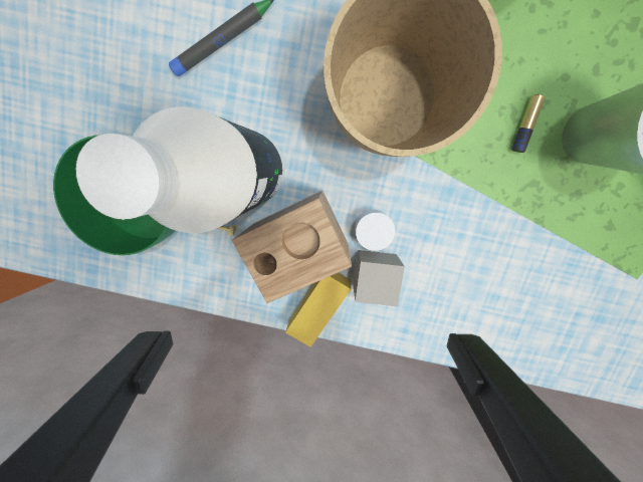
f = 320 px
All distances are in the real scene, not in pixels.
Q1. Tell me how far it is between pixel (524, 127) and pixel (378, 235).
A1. Around 147 millimetres.

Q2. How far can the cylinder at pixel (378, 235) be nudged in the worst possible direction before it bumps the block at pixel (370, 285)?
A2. Around 6 millimetres.

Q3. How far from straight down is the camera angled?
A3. Around 14°.

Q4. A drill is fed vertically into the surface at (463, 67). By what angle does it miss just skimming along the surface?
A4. Around 3°.

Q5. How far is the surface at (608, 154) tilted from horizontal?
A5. Around 82°.

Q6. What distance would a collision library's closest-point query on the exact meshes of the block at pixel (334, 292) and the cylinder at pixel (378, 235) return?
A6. Around 38 millimetres.

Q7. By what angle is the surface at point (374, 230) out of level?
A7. Around 0°.

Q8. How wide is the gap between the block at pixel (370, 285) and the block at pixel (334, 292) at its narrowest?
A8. Around 4 millimetres.

